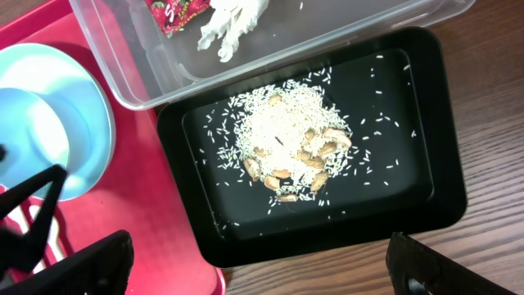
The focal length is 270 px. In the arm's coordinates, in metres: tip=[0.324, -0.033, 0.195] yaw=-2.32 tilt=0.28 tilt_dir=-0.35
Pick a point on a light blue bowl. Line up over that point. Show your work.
Light blue bowl: pixel (29, 130)
Where the gripper would land: (280, 148)
Offset right in the image ≈ -0.313 m
Offset up in the image ≈ 0.013 m
Image right, in the arm's axes = (cos(yaw), sin(yaw)) = (cos(-2.32), sin(-2.32)) = (-0.681, -0.732)
Image up, in the arm's axes = (-sin(yaw), cos(yaw)) = (0.732, -0.681)
Move = offset right × image right + offset up × image up = -0.313 × (-0.681, -0.732) + 0.013 × (0.732, -0.681) = (0.223, 0.220) m
Target = tip + move = (0.324, -0.033) + (0.223, 0.220) = (0.547, 0.187) m
Distance to move = √(0.223² + 0.220²) = 0.313 m
Lined up before the move (within 0.02 m)? 0.313 ≥ 0.02, so no
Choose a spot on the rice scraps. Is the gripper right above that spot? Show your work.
Rice scraps: pixel (286, 143)
Where the gripper would land: (280, 148)
Offset right in the image ≈ 0.006 m
Offset up in the image ≈ 0.005 m
Image right, in the arm's axes = (cos(yaw), sin(yaw)) = (cos(-2.32), sin(-2.32)) = (-0.681, -0.732)
Image up, in the arm's axes = (-sin(yaw), cos(yaw)) = (0.732, -0.681)
Move = offset right × image right + offset up × image up = 0.006 × (-0.681, -0.732) + 0.005 × (0.732, -0.681) = (0.000, -0.008) m
Target = tip + move = (0.324, -0.033) + (0.000, -0.008) = (0.324, -0.041) m
Distance to move = √(0.000² + (-0.008)²) = 0.008 m
Lined up (within 0.02 m)? 0.008 < 0.02, so yes
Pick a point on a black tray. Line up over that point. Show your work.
Black tray: pixel (426, 180)
Where the gripper would land: (280, 148)
Offset right in the image ≈ 0.152 m
Offset up in the image ≈ -0.032 m
Image right, in the arm's axes = (cos(yaw), sin(yaw)) = (cos(-2.32), sin(-2.32)) = (-0.681, -0.732)
Image up, in the arm's axes = (-sin(yaw), cos(yaw)) = (0.732, -0.681)
Move = offset right × image right + offset up × image up = 0.152 × (-0.681, -0.732) + (-0.032) × (0.732, -0.681) = (-0.127, -0.089) m
Target = tip + move = (0.324, -0.033) + (-0.127, -0.089) = (0.197, -0.122) m
Distance to move = √((-0.127)² + (-0.089)²) = 0.155 m
Lined up before the move (within 0.02 m)? 0.155 ≥ 0.02, so no
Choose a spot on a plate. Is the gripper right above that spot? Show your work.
Plate: pixel (86, 106)
Where the gripper would land: (280, 148)
Offset right in the image ≈ -0.222 m
Offset up in the image ≈ 0.043 m
Image right, in the arm's axes = (cos(yaw), sin(yaw)) = (cos(-2.32), sin(-2.32)) = (-0.681, -0.732)
Image up, in the arm's axes = (-sin(yaw), cos(yaw)) = (0.732, -0.681)
Move = offset right × image right + offset up × image up = -0.222 × (-0.681, -0.732) + 0.043 × (0.732, -0.681) = (0.183, 0.133) m
Target = tip + move = (0.324, -0.033) + (0.183, 0.133) = (0.507, 0.100) m
Distance to move = √(0.183² + 0.133²) = 0.226 m
Lined up (within 0.02 m)? 0.226 ≥ 0.02, so no
